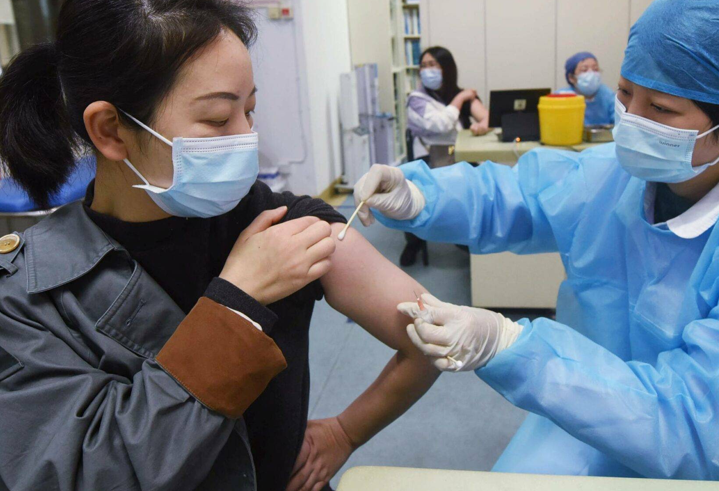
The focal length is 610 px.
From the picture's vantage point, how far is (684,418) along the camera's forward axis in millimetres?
860

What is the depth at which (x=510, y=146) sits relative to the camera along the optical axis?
9.03ft

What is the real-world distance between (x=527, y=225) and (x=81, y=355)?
0.98 meters

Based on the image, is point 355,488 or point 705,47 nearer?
point 355,488

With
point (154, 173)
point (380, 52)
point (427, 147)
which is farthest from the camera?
point (380, 52)

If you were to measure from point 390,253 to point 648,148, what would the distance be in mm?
2937

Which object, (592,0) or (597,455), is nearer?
(597,455)

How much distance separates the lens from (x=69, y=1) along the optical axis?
2.70 ft

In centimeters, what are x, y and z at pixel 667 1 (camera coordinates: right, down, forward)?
(52, -41, 102)

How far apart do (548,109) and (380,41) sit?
3658 millimetres

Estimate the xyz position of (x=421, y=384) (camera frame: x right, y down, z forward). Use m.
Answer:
(0.11, 0.25, 1.11)

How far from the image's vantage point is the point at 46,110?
0.92 meters

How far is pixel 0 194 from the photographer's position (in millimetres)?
2548

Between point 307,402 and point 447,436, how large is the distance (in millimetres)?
1191

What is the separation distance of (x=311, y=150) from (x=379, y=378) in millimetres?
3843

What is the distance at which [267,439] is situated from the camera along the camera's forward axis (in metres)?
0.98

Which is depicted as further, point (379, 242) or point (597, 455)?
point (379, 242)

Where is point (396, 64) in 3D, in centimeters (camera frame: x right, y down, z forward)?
(39, -193, 643)

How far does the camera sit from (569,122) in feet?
8.73

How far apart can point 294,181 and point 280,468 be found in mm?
4046

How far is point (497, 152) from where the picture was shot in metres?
2.70

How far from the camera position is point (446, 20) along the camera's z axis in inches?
180

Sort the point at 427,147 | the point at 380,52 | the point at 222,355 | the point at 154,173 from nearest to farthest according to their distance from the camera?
the point at 222,355 → the point at 154,173 → the point at 427,147 → the point at 380,52
